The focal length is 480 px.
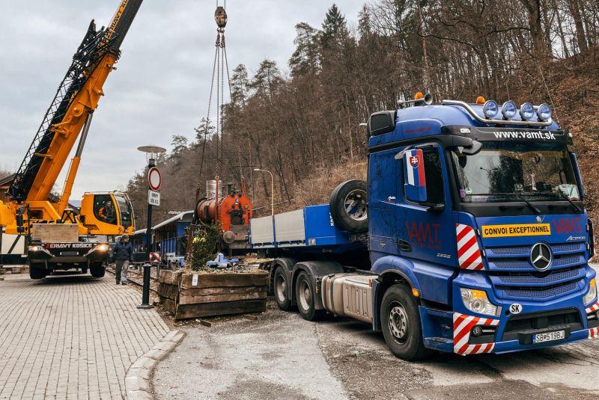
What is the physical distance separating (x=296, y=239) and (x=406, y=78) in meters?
23.6

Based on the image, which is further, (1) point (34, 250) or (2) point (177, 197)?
(2) point (177, 197)

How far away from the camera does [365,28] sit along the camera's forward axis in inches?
1432

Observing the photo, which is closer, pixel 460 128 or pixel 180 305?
pixel 460 128

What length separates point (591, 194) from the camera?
16859mm

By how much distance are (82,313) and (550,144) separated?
8799 millimetres

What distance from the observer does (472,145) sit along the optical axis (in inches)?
216

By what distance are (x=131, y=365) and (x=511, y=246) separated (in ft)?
15.1

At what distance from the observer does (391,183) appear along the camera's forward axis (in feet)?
21.7

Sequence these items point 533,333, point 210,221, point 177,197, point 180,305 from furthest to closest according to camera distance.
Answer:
point 177,197 > point 210,221 > point 180,305 > point 533,333

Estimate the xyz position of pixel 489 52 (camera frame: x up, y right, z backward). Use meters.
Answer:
(7.78, 10.01, -25.33)

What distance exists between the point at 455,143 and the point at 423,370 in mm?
2675

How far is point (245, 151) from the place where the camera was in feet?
153

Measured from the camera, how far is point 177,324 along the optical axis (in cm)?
867

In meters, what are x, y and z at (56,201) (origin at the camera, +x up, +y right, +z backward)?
(-0.06, -9.23, -18.25)

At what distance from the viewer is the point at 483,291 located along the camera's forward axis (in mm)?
5117

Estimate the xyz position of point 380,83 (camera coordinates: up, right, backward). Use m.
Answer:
(8.48, 5.89, -34.84)

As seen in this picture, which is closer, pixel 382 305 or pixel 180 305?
pixel 382 305

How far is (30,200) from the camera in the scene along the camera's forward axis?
16500mm

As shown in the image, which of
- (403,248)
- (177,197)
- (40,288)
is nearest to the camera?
(403,248)

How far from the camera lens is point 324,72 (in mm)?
38812

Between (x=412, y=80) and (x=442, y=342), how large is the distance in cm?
2646

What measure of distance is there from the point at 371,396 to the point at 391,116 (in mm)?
3763
